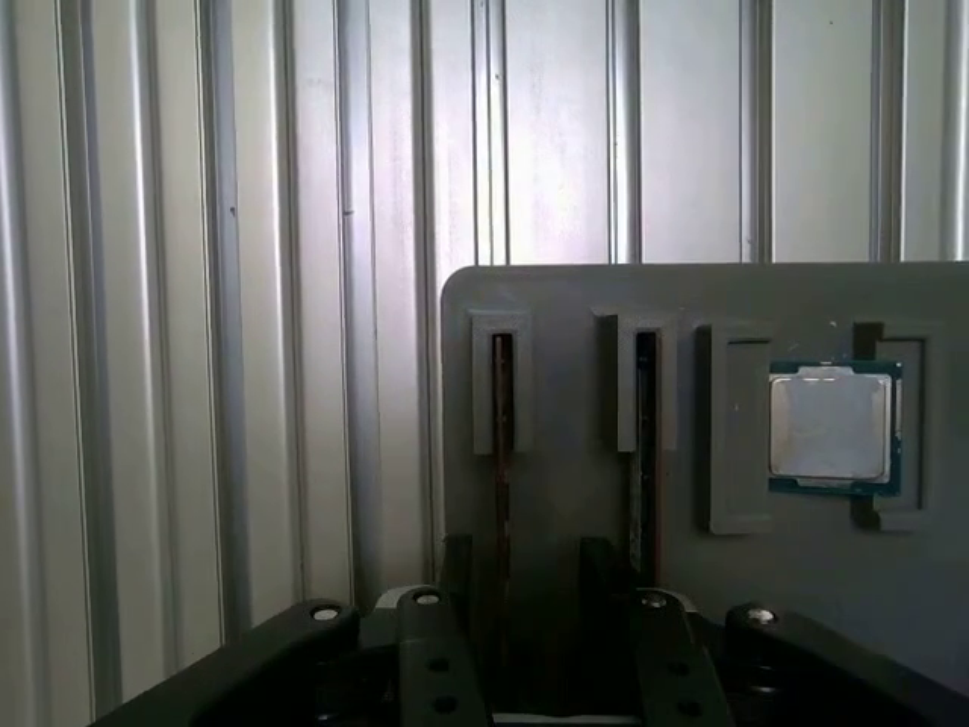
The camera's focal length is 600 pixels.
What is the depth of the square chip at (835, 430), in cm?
17.1
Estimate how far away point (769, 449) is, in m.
0.167
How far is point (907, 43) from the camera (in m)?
0.175
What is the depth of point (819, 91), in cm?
17.5
